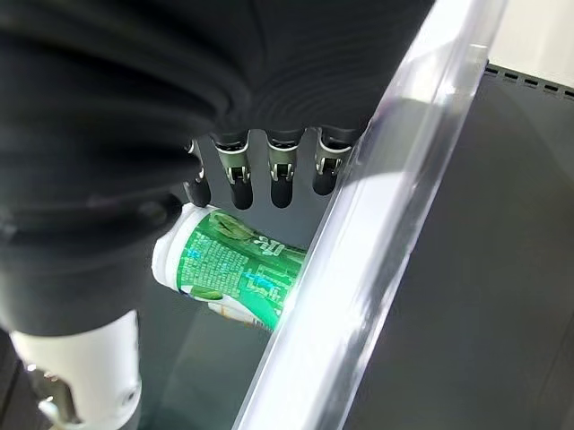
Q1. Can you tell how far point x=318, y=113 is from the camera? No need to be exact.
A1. 8 cm

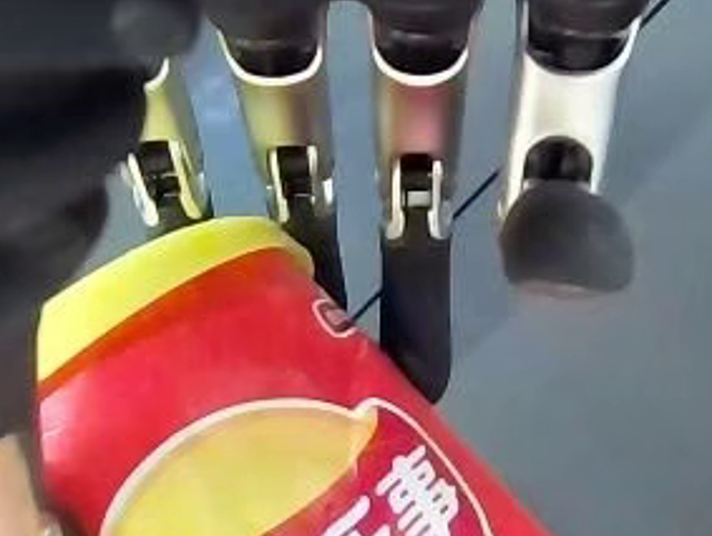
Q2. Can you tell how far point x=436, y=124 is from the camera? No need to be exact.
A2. 14 cm

